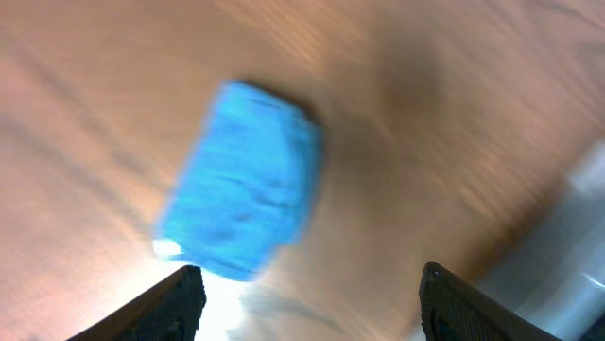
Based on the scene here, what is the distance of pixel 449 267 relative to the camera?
0.325 metres

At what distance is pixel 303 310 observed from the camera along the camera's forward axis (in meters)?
0.311

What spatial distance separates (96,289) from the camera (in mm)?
301

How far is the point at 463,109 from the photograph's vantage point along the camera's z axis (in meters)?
0.347

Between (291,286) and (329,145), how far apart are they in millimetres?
152

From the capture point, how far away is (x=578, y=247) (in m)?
0.335

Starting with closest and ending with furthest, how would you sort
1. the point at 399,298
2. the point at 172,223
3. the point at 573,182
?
the point at 172,223 → the point at 399,298 → the point at 573,182

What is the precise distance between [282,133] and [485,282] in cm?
26.8

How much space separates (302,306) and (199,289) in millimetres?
238

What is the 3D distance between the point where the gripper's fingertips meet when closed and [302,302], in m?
0.238

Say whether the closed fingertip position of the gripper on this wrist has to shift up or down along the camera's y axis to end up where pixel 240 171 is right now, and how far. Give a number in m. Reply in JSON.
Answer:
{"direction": "up", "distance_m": 0.033}

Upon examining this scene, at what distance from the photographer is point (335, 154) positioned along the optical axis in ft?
1.087

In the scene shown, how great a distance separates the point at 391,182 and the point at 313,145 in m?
0.094

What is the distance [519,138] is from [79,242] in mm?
485

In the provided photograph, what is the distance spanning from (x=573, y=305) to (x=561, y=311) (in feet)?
0.047

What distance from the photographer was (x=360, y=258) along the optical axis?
12.62 inches

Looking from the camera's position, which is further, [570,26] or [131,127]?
[570,26]

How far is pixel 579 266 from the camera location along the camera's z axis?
33.2cm

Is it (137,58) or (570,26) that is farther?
(570,26)

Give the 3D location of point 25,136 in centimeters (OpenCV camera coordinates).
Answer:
(-28.9, -3.5, 31.4)

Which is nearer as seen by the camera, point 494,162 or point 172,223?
point 172,223

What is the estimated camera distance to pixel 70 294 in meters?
0.299

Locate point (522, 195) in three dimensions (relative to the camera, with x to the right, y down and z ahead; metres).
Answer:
(0.243, 0.027, 0.340)

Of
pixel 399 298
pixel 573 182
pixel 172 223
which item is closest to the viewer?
pixel 172 223

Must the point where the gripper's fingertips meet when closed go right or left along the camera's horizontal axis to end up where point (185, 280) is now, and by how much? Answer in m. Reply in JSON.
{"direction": "left", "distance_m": 0.032}

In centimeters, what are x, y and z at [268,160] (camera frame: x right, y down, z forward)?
(-3.4, -1.0, 29.6)

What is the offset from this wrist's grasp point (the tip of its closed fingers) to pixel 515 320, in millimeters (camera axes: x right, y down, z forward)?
(43, -4, -34)
